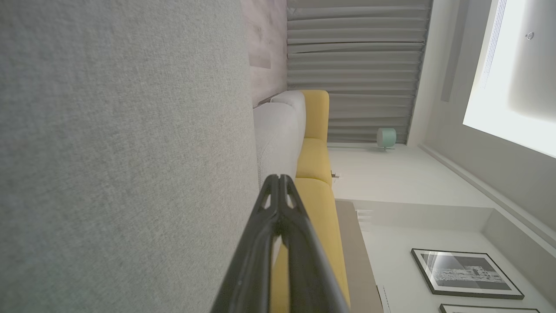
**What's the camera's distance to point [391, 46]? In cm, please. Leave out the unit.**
311.2

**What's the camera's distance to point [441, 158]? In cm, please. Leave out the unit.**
288.3

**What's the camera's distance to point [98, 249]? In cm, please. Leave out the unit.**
11.0

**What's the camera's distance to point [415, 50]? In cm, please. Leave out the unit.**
309.0

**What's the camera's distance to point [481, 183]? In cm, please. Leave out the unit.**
218.2

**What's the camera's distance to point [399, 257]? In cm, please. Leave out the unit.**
170.0

